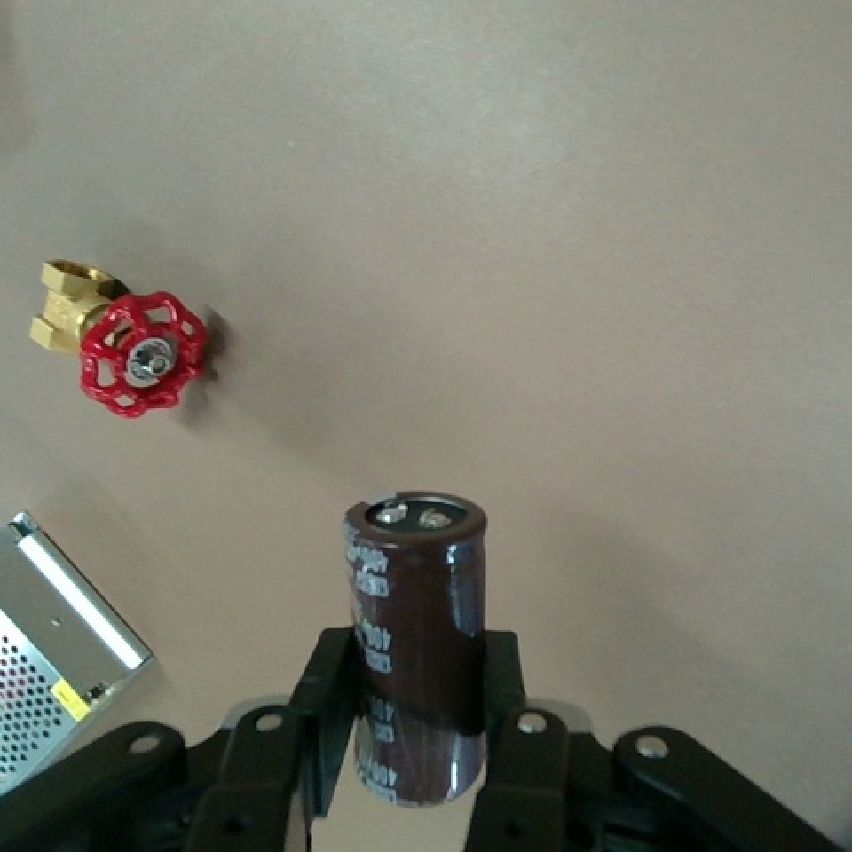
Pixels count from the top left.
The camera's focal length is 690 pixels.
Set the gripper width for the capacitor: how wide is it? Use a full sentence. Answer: The real width of the capacitor is roughly 26 mm.
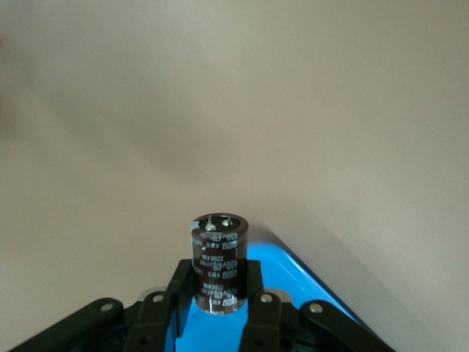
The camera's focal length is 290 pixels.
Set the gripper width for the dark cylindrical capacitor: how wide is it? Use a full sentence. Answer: The real width of the dark cylindrical capacitor is roughly 27 mm.
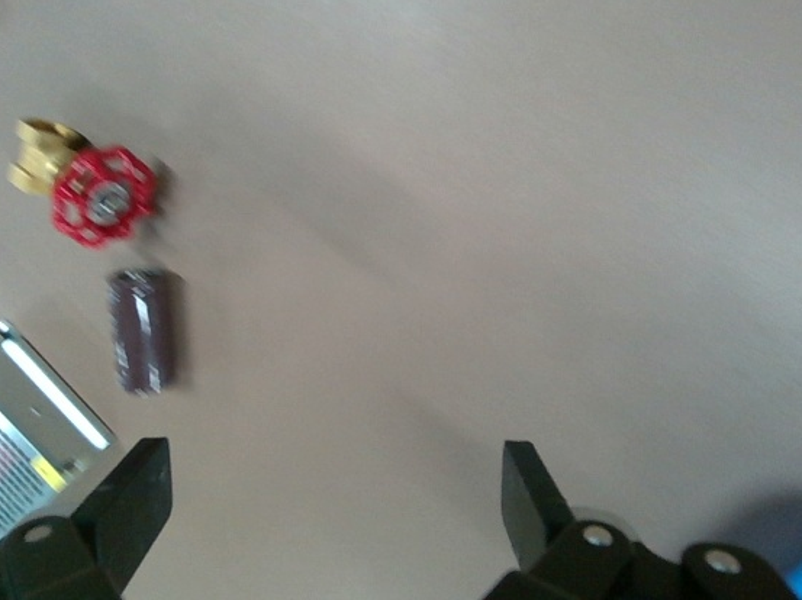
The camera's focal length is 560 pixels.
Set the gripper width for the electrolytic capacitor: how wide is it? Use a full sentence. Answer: The real width of the electrolytic capacitor is roughly 32 mm.
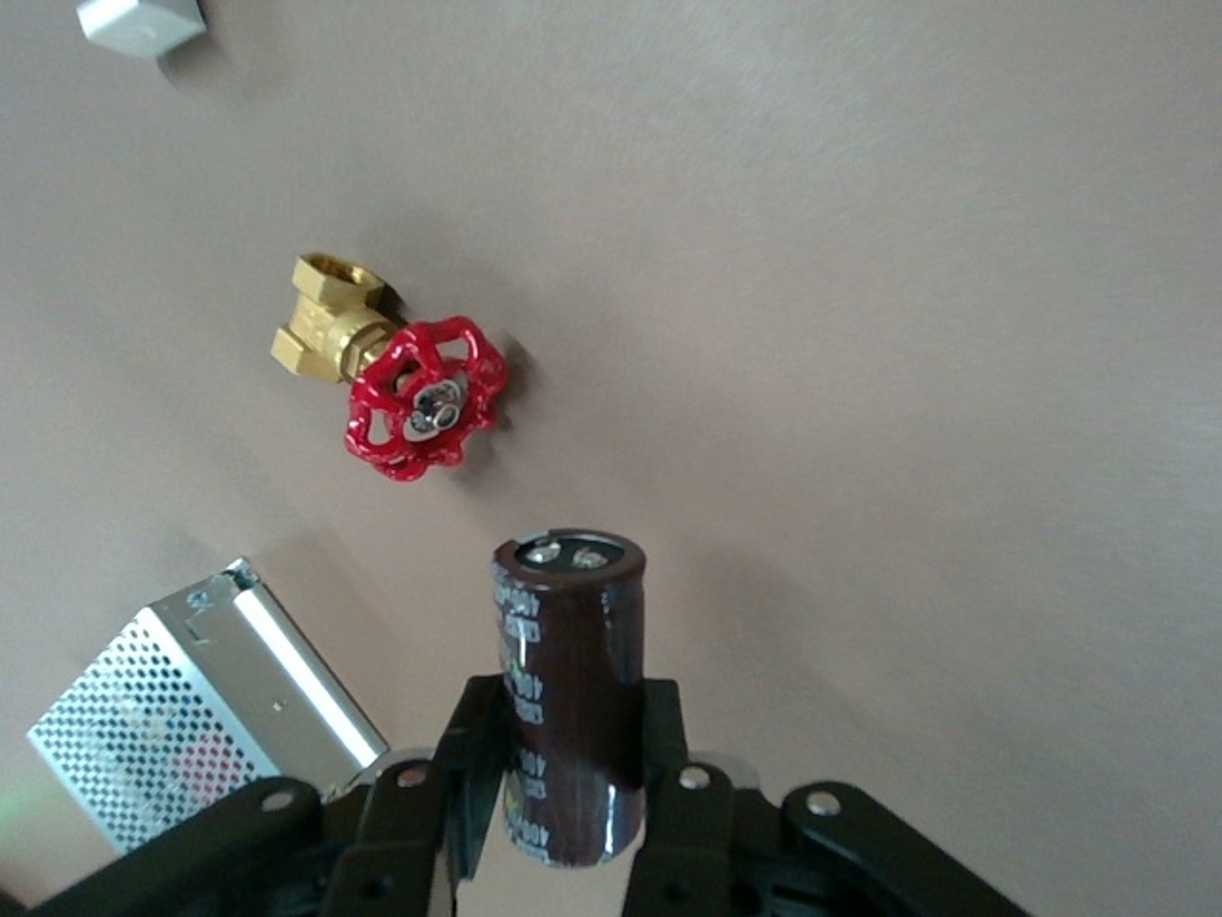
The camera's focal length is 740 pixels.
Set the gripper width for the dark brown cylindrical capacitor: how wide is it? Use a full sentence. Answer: The real width of the dark brown cylindrical capacitor is roughly 26 mm.
